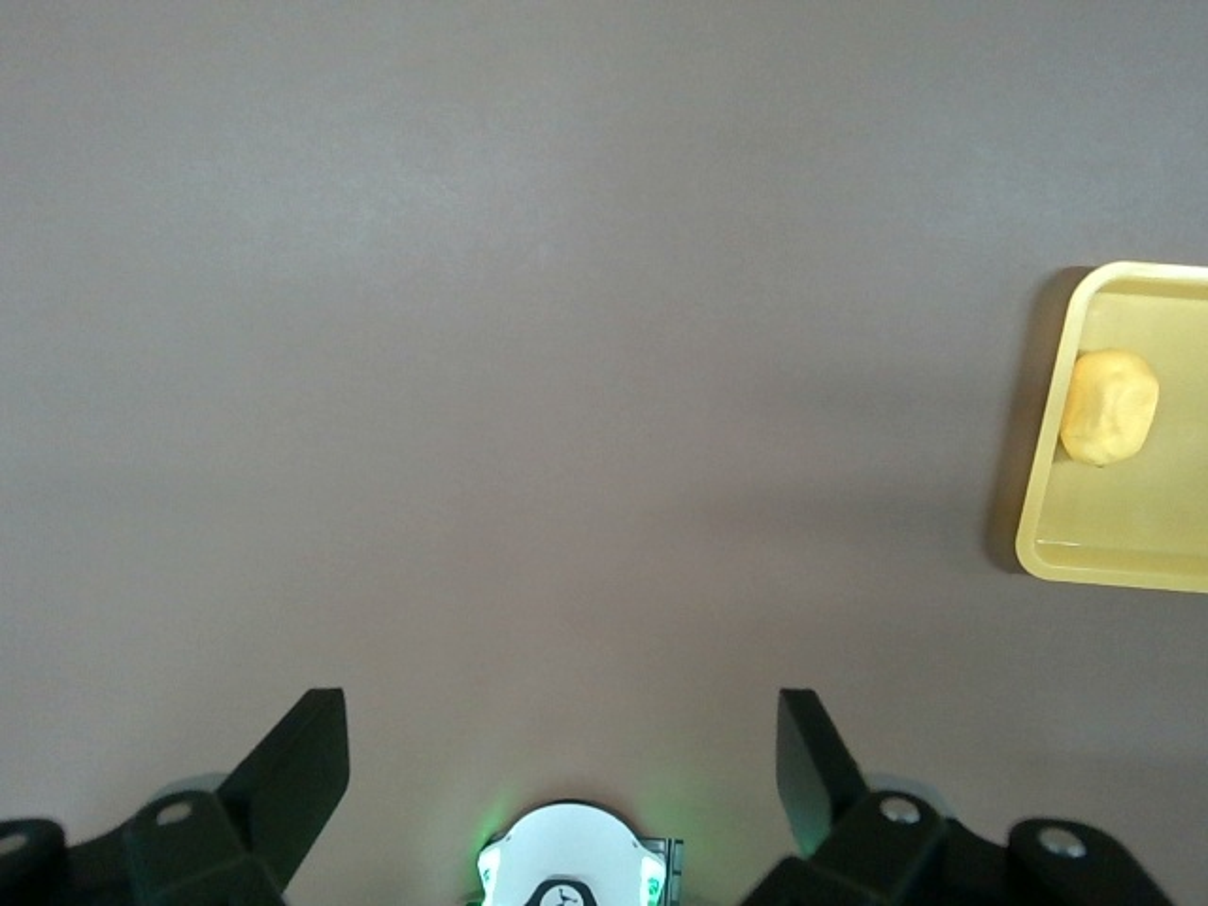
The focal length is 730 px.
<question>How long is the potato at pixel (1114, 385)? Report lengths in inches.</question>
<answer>3.6 inches.</answer>
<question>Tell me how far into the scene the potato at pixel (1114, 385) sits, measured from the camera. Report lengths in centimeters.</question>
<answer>56.2 centimeters.</answer>
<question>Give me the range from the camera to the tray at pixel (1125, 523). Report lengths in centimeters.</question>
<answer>62.1 centimeters.</answer>
